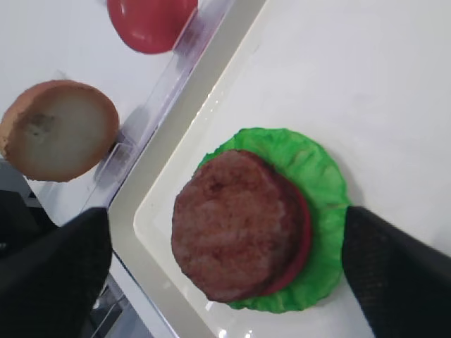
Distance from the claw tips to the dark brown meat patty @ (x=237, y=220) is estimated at 76 millimetres.
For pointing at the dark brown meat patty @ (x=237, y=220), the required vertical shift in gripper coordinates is down.
